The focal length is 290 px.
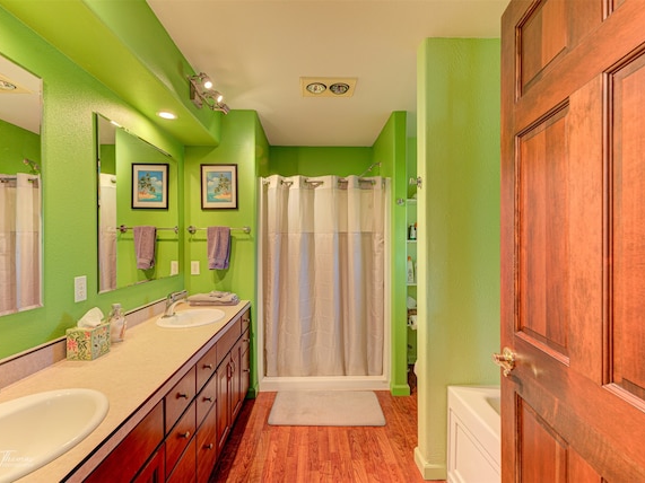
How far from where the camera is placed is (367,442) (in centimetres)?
193

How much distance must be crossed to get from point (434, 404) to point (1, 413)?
1827mm

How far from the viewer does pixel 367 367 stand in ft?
8.82

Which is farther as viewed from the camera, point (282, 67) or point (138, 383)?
point (282, 67)

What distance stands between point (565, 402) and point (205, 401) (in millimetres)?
1442

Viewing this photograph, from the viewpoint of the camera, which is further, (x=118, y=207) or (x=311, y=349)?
(x=311, y=349)

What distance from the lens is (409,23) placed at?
152cm

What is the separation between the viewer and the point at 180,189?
239 centimetres

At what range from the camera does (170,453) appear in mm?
1066

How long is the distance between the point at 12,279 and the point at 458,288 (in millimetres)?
2019

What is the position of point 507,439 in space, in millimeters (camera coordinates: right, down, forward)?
(608, 653, 955)

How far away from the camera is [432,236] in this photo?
1645 millimetres

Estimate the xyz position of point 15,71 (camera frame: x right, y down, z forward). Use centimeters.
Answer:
(-115, -64, 105)

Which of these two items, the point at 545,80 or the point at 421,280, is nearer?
the point at 545,80

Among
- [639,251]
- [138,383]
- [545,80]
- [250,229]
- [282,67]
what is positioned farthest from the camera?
[250,229]

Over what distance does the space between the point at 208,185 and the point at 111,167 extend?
0.89 metres

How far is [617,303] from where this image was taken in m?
0.58

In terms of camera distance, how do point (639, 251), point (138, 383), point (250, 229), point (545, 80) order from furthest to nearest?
point (250, 229) → point (138, 383) → point (545, 80) → point (639, 251)

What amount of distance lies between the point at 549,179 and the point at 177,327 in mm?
1821

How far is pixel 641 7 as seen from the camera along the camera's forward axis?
53 centimetres

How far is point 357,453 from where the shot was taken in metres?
1.84

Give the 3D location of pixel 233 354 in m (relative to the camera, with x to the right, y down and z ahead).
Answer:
(-0.61, 0.78, 1.95)

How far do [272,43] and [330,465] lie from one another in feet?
8.29
